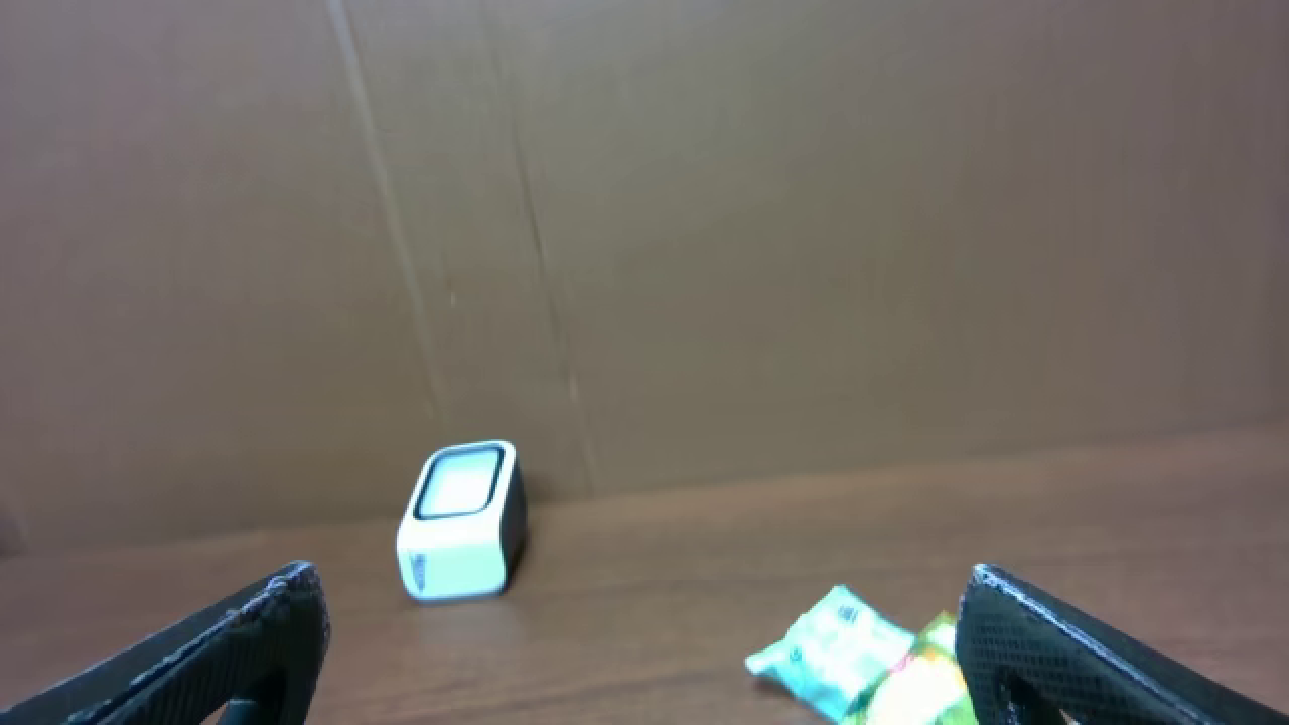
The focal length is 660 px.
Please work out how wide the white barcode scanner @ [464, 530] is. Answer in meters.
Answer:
0.107 meters
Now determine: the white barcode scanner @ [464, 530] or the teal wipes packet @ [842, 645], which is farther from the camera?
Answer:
the white barcode scanner
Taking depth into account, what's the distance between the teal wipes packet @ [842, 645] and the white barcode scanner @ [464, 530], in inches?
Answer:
12.0 inches
